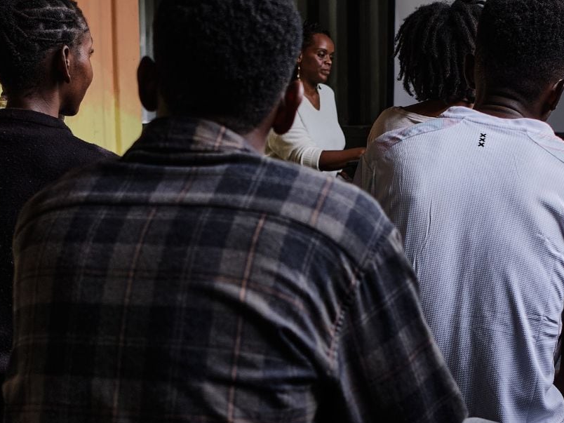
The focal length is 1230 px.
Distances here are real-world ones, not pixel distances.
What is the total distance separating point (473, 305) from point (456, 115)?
1.07ft

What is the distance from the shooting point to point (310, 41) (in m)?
5.40

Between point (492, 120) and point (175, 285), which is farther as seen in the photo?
point (492, 120)

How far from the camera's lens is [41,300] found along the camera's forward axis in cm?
128

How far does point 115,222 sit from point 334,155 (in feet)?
12.7

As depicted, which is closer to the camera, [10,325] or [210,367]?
[210,367]

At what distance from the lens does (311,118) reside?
538 cm

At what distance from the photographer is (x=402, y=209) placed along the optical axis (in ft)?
6.59

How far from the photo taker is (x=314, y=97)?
214 inches

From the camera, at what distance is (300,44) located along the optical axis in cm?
142

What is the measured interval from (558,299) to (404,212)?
0.92 ft

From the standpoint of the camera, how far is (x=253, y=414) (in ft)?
3.99

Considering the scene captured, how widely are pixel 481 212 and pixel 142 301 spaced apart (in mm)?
865

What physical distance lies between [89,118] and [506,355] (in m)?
4.10

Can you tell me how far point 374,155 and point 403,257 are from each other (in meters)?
1.13

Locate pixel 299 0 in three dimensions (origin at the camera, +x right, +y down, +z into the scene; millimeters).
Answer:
(112, -1378, 8004)

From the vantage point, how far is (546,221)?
194 cm

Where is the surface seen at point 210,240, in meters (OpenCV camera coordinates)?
(-0.07, 0.03, 1.23)

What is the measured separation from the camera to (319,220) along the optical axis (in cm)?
124

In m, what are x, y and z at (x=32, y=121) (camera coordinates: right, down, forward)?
(-0.44, -0.16, 2.16)
